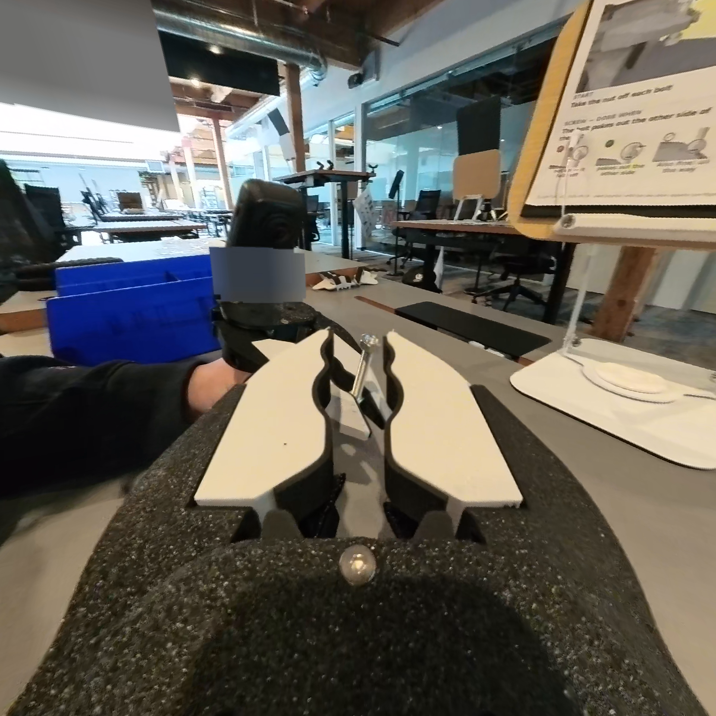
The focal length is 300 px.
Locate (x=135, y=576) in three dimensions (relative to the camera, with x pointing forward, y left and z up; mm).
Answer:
(50, 37, -37)

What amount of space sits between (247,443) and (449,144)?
207.06 inches

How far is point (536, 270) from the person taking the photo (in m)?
2.365

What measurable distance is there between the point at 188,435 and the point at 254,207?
16.1 cm

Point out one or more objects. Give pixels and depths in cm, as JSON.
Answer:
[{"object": "bolt", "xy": [362, 370], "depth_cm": 16.2}]

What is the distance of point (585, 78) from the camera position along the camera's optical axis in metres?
0.299

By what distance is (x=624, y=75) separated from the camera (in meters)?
0.280

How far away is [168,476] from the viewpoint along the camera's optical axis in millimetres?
66

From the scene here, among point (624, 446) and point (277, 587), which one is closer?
point (277, 587)

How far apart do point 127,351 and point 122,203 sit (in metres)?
4.792

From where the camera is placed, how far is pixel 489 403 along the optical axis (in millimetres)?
86

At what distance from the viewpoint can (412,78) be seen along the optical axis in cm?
417.7

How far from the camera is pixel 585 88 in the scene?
0.984ft

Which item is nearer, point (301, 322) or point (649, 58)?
point (301, 322)

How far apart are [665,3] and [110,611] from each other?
1.664 ft

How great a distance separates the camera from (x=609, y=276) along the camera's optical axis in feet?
9.945

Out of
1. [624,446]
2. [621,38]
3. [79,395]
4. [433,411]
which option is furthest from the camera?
[621,38]

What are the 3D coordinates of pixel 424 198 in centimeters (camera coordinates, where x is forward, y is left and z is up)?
(442.5, -97.5, 234.8)
